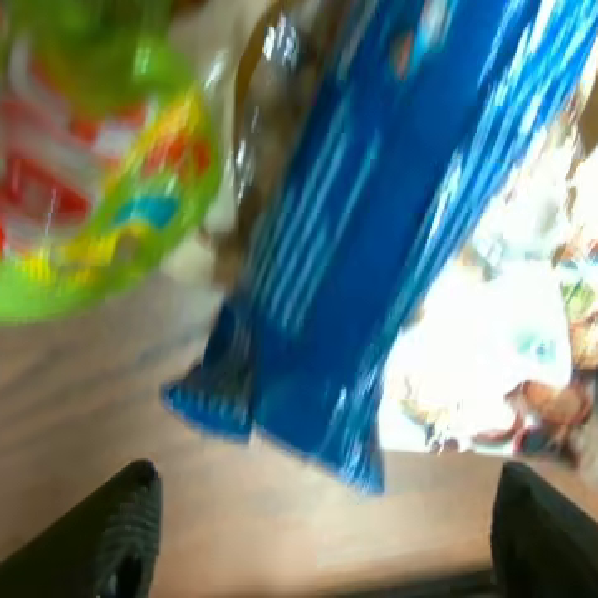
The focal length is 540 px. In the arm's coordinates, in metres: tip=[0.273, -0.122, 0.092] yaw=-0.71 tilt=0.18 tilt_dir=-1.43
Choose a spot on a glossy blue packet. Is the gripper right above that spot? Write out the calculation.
Glossy blue packet: at (452, 77)
Going straight down, the gripper lands at: (301, 402)
Error right in the picture ≈ 0.026 m
Error up in the picture ≈ 0.063 m
Picture right, in the arm's axes = (cos(yaw), sin(yaw)) = (cos(-0.71), sin(-0.71)) = (0.758, -0.652)
Picture up, in the arm's axes = (-sin(yaw), cos(yaw)) = (0.652, 0.758)
Move = error right × picture right + error up × picture up = 0.026 × (0.758, -0.652) + 0.063 × (0.652, 0.758) = (0.061, 0.031) m
Goal = tip + move = (0.273, -0.122) + (0.061, 0.031) = (0.334, -0.091) m
Length of the move = √(0.061² + 0.031²) = 0.068 m
Lined up (within 0.02 m)? 0.068 ≥ 0.02, so no
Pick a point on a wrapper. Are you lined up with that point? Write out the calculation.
Wrapper: at (5, 122)
Going straight down, the gripper lands at: (301, 402)
Error right in the picture ≈ -0.050 m
Error up in the picture ≈ 0.055 m
Picture right, in the arm's axes = (cos(yaw), sin(yaw)) = (cos(-0.71), sin(-0.71)) = (0.758, -0.652)
Picture up, in the arm's axes = (-sin(yaw), cos(yaw)) = (0.652, 0.758)
Move = error right × picture right + error up × picture up = -0.050 × (0.758, -0.652) + 0.055 × (0.652, 0.758) = (-0.002, 0.074) m
Goal = tip + move = (0.273, -0.122) + (-0.002, 0.074) = (0.271, -0.048) m
Length of the move = √((-0.002)² + 0.074²) = 0.074 m
Lined up (within 0.02 m)? 0.074 ≥ 0.02, so no
